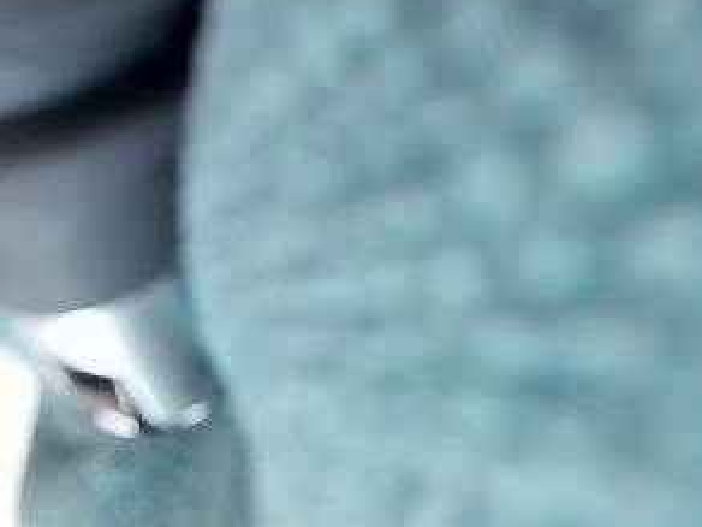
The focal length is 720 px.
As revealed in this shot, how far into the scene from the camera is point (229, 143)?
0.193ft

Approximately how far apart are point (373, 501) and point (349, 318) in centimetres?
1.2

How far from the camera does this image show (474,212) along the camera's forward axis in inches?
1.69

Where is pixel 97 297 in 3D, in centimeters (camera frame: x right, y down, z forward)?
(-2.9, 0.4, 8.0)

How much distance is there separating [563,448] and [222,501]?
0.051 meters

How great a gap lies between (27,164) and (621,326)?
0.052 metres

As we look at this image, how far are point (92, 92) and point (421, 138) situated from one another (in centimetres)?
3.4

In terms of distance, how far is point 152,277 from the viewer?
8.0cm

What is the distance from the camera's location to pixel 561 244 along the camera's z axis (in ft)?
0.131

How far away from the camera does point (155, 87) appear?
0.063 meters

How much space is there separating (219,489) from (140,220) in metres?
0.032

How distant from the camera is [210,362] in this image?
0.280ft

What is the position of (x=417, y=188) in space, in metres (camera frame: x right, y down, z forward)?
(0.004, -0.005, 0.046)

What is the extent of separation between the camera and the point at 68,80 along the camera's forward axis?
0.199 feet

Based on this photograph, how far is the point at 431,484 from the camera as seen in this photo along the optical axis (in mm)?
46

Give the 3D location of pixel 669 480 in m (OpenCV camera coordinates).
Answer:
(0.015, 0.010, 0.036)

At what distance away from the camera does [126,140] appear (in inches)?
2.55

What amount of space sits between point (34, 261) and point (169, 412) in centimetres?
2.8

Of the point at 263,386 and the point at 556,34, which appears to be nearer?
the point at 556,34

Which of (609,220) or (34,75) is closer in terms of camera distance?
(609,220)
